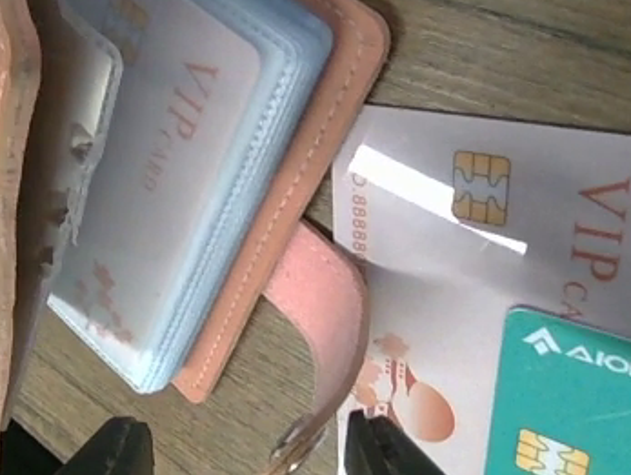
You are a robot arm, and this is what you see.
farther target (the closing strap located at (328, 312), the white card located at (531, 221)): The closing strap
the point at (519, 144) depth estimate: 0.106m
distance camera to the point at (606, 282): 0.107m
